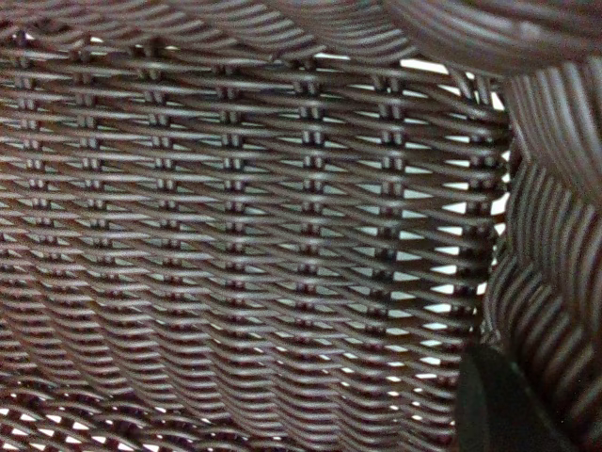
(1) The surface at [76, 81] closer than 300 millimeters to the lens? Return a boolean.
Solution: True
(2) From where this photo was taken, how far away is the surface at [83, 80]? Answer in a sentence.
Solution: I'd say 178 millimeters.
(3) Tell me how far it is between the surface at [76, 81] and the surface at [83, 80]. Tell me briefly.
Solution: Around 2 millimeters.
